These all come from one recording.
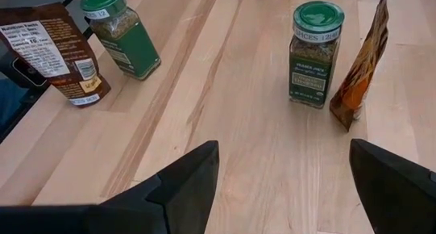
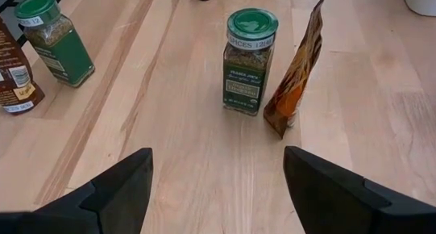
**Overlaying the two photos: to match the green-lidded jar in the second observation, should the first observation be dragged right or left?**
Left.

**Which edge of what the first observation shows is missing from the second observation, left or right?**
Left.

